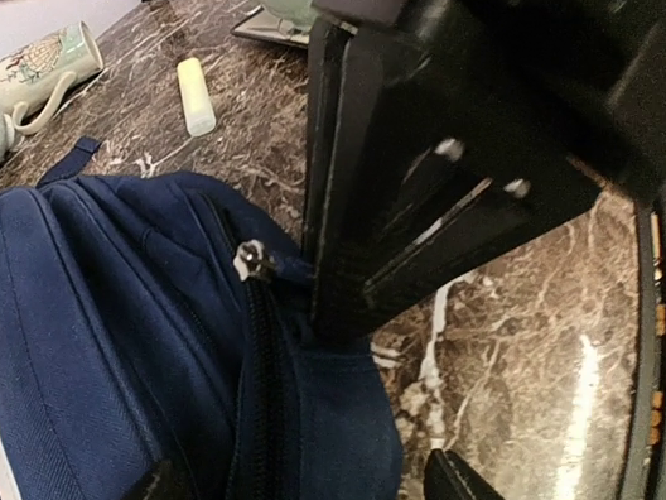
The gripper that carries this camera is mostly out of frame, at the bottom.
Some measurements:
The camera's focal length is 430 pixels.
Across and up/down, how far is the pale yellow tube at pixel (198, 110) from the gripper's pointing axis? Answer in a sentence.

Move 8.4 centimetres left and 5.4 centimetres up.

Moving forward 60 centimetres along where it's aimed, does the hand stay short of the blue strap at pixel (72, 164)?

No.

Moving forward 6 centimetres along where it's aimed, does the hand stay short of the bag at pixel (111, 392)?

No.

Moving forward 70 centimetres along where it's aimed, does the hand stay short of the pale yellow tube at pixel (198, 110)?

No.

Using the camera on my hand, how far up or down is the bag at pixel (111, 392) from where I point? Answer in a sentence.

Moving 0.3 centimetres up aligns it.

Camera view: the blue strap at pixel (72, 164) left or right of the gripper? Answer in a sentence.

For the blue strap at pixel (72, 164), it's left.

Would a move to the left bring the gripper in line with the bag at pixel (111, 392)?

Yes.

